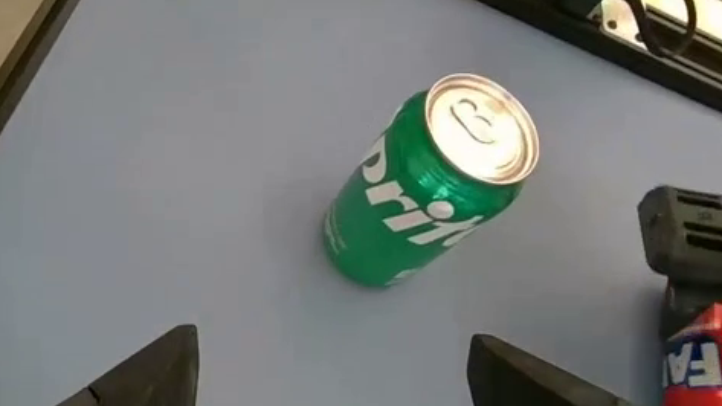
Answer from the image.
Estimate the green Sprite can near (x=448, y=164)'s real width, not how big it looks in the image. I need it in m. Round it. 0.06 metres
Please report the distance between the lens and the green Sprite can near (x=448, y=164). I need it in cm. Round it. 20 centimetres
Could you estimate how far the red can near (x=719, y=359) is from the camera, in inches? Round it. 11 inches
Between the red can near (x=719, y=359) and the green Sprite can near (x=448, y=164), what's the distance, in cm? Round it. 23 centimetres
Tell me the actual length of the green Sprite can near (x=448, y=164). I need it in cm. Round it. 12 centimetres
